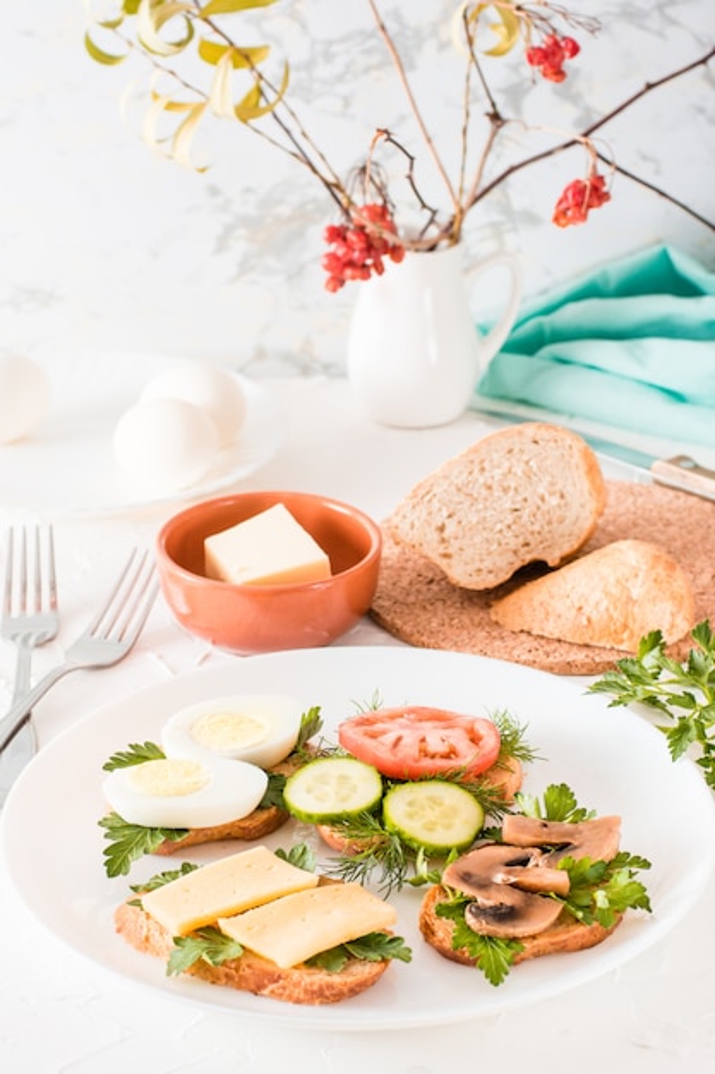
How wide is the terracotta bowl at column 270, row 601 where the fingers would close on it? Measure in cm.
9.0 cm
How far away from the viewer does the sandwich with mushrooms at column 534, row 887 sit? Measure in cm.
68.6 cm
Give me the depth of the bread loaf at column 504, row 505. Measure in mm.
974 mm
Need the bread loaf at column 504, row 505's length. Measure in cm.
9.6 cm
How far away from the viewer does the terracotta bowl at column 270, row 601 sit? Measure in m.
0.882 m
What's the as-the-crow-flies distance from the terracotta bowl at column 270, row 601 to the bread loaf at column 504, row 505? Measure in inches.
5.7 in
